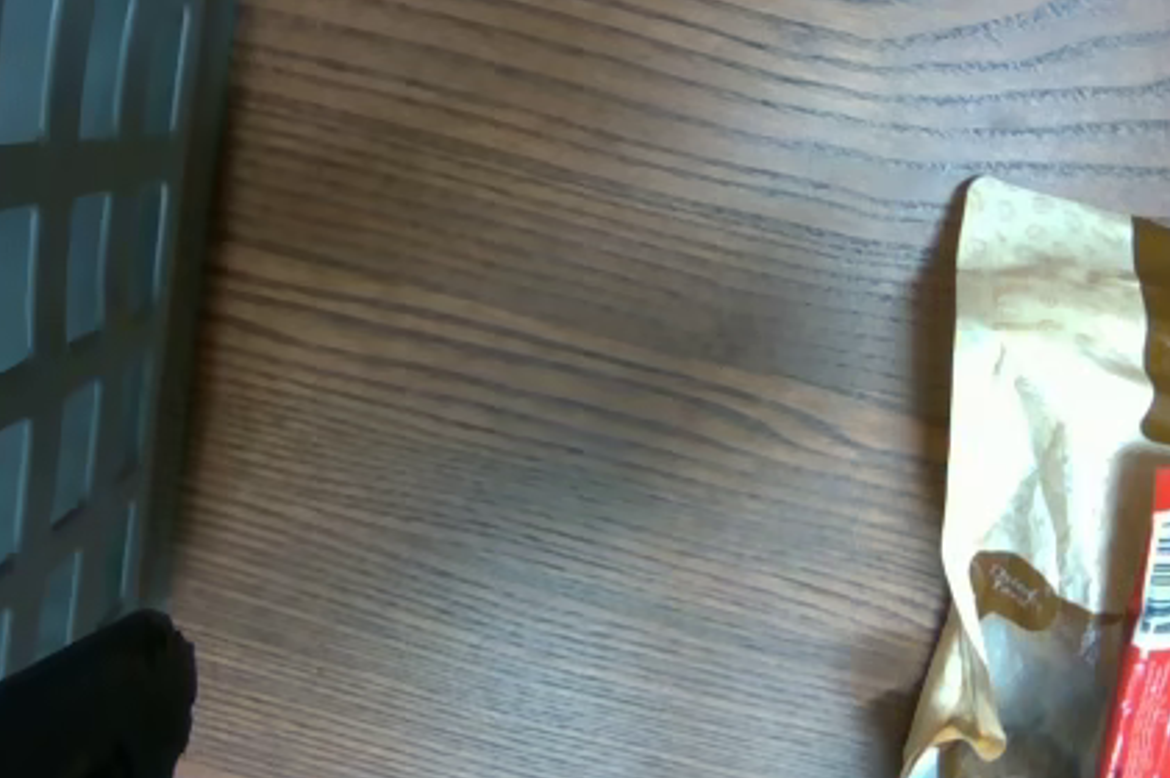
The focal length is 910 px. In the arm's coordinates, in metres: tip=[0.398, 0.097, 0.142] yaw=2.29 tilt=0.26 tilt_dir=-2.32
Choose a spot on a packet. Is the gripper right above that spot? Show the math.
Packet: at (1168, 345)
Going straight down, the gripper lands at: (689, 360)
Gap right in the picture ≈ 0.113 m
Gap up in the picture ≈ 0.011 m
Picture right, in the arm's axes = (cos(yaw), sin(yaw)) = (cos(2.29), sin(2.29)) = (-0.659, 0.752)
Picture up, in the arm's axes = (-sin(yaw), cos(yaw)) = (-0.752, -0.659)
Move = gap right * picture right + gap up * picture up = 0.113 * (-0.659, 0.752) + 0.011 * (-0.752, -0.659) = (-0.083, 0.078) m
Target = tip + move = (0.398, 0.097) + (-0.083, 0.078) = (0.315, 0.175) m
Length of the move = sqrt((-0.083)^2 + 0.078^2) = 0.114 m
Lined up (within 0.02 m)? 0.114 >= 0.02, so no
